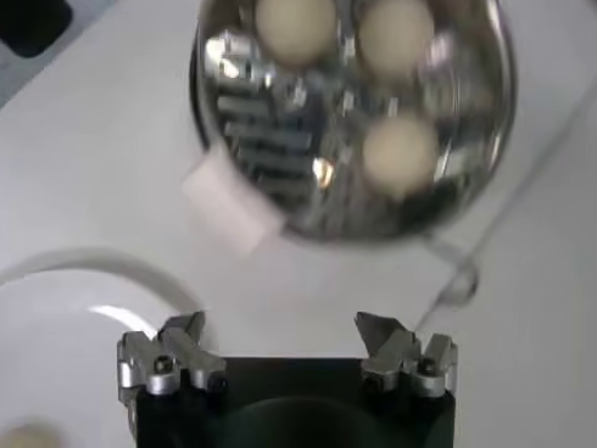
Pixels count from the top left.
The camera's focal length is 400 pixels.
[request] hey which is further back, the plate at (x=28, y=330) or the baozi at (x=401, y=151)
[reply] the plate
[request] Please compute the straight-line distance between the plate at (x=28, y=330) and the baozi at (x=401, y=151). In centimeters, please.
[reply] around 44.9 centimeters
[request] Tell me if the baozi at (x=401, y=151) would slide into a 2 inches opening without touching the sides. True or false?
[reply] false
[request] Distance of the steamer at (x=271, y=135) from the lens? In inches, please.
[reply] around 15.1 inches
